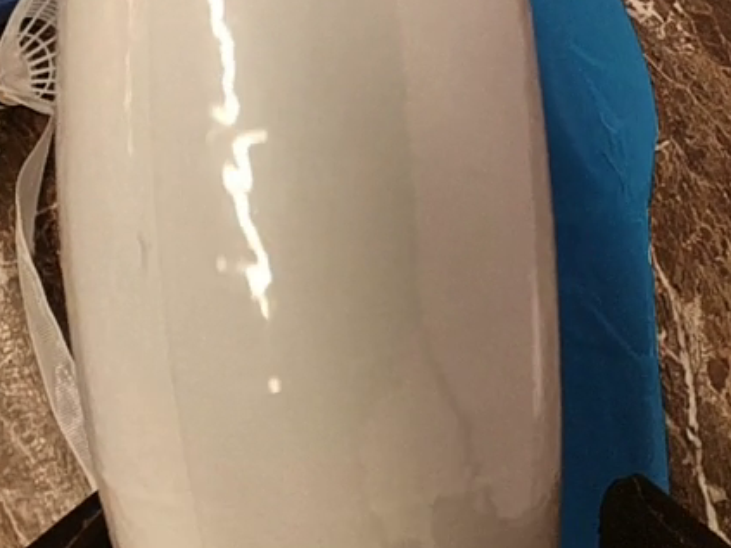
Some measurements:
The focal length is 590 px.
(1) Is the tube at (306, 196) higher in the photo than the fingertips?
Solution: yes
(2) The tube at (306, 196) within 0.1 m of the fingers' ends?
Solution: yes
